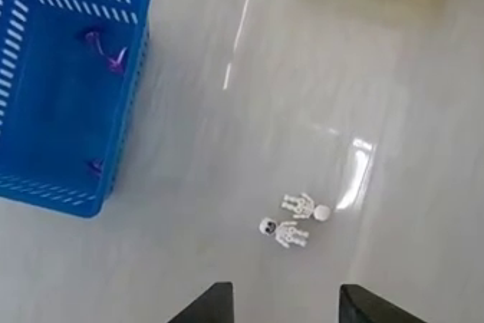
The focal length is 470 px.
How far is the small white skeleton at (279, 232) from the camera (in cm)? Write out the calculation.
Real size: about 3.3 cm
Opposite edges: (262, 231), (308, 236)
Apparent size = sqrt((308 - 262)^2 + (236 - 231)^2) = 46 px
Distance from the camera = focal length * real size / apparent size = 470 * 3.3 / 46 = 33.7 cm
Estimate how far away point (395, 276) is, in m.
0.339
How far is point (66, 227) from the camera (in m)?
0.347
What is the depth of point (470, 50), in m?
0.333
